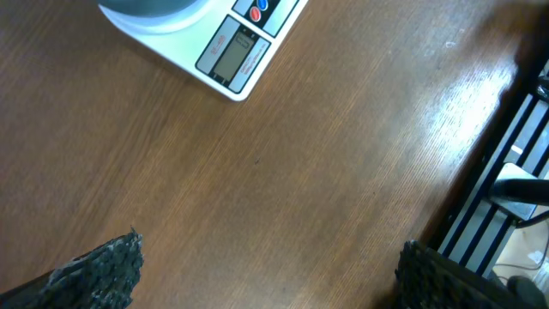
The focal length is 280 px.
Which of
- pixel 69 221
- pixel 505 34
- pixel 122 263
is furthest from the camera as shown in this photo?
pixel 505 34

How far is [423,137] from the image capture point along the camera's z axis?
317mm

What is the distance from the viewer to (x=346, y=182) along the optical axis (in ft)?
1.026

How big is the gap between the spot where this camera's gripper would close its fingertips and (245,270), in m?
0.233

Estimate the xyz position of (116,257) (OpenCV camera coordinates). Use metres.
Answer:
(-0.046, 0.030, 0.080)

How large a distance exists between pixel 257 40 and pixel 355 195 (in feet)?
0.659

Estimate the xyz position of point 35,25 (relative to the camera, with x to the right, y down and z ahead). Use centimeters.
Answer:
(-27.1, -14.7, 31.3)

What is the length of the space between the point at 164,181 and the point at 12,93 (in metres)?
0.198

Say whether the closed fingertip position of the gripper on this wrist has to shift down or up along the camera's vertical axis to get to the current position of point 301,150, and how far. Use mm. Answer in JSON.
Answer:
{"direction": "up", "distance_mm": 38}

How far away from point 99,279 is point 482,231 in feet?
1.164

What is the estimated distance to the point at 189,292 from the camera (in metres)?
0.303

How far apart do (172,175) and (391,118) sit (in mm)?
255

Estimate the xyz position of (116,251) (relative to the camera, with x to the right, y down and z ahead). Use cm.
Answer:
(-4.6, 2.8, 8.0)

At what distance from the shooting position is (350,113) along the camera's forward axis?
31.6 centimetres

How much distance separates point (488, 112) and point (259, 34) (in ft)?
0.911

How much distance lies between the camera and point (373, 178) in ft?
1.029

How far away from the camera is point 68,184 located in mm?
306

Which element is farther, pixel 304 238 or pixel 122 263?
pixel 304 238

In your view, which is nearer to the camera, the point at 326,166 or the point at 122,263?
the point at 122,263

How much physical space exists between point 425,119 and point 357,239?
15.7cm

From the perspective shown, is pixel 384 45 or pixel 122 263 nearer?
pixel 122 263

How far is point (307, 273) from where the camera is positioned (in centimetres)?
30.8

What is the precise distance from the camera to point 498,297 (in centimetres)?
6.0

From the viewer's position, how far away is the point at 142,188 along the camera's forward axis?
30.7cm

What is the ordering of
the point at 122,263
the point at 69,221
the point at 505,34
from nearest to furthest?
the point at 122,263 → the point at 69,221 → the point at 505,34

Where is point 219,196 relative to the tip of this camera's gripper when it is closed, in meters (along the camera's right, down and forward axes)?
(-0.061, 0.012, 0.213)

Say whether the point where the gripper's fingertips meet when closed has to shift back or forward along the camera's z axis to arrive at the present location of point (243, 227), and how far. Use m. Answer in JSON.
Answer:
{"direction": "forward", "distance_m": 0.213}
